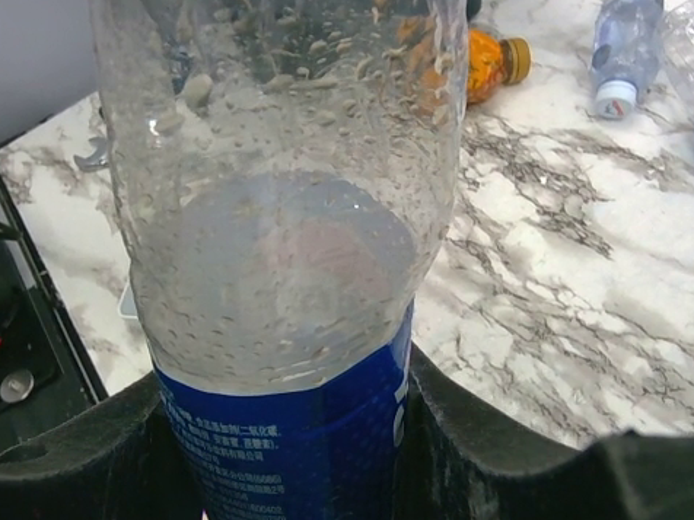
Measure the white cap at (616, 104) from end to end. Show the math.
Real size ≈ 3.3 cm
Edge pixels: (616, 80), (616, 118)
Size in pixels = 118 − 80 = 38 px
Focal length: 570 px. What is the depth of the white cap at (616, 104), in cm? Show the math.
Depth = focal length × real size ÷ size in pixels = 570 × 3.3 ÷ 38 = 49.5 cm
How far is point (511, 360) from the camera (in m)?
0.412
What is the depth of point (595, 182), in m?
0.479
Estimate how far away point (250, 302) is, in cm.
9.0
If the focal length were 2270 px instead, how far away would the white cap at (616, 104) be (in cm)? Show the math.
Depth = focal length × real size ÷ size in pixels = 2270 × 3.3 ÷ 38 = 197.1 cm
